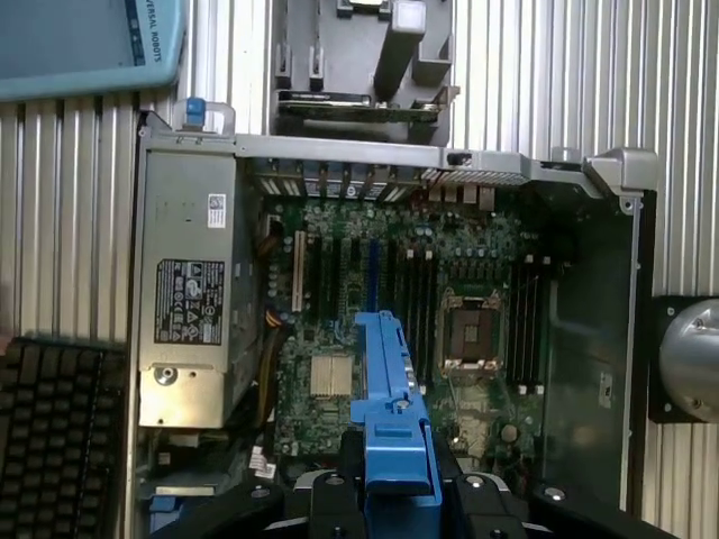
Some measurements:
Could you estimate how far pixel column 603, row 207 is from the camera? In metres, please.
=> 0.40
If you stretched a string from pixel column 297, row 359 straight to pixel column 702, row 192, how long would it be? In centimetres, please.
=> 54
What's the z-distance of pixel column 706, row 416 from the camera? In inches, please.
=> 21
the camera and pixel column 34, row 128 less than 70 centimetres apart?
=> Yes
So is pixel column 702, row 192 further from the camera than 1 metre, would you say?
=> No
